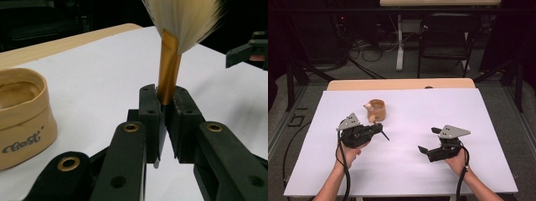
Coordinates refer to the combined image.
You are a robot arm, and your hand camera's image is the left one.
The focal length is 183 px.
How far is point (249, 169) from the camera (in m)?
0.054
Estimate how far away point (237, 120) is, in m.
0.309
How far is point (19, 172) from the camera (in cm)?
18.7
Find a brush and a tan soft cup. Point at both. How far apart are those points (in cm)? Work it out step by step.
Brush: pixel (169, 70), depth ~ 8.7 cm
Tan soft cup: pixel (12, 114), depth ~ 15.5 cm
Difference in the image plane ~ 13.0 cm
Depth difference = 15.5 - 8.7 = 6.8 cm
Distance = sqrt(difference in the image plane**2 + depth difference**2) = sqrt(13.0**2 + 6.8**2) = 14.7 cm
